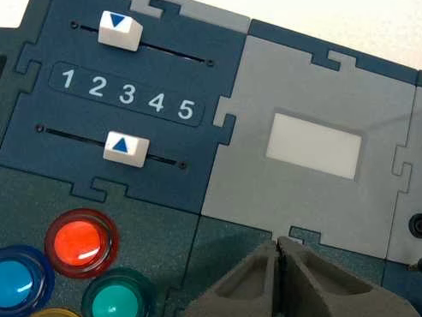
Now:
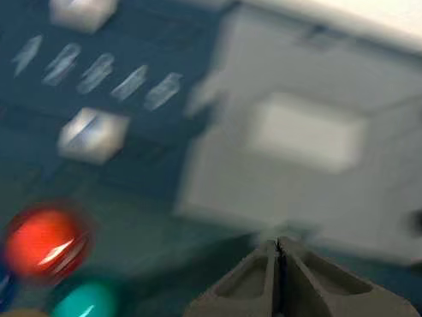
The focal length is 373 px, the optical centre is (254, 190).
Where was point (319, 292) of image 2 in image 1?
on the gripper
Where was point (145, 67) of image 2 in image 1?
[169, 87]
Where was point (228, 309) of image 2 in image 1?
on the gripper
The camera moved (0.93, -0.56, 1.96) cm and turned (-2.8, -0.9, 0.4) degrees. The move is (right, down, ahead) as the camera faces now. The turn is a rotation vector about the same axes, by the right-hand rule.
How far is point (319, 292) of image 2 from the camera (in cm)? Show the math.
In image 1: it moves with the camera, so can't triangulate
Depth by eye ≈ 8.9 cm
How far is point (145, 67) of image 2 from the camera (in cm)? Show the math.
In image 1: (169, 87)
Lens distortion: small
Without the rotation = (169, 87) rotated by (2.8, 0.9, -0.4) degrees = (173, 68)
Disparity in x = 173 - 145 = 28 px
Pixels from centre = 173 - 254 = -81 px
Depth = (focal length · move right - pixels from centre · move ahead) / disparity = (373 · 0.93 - (-81) · 1.96) / 28 = (346.89 - (-158.76)) / 28 = 505.65 / 28 = 18.1 cm
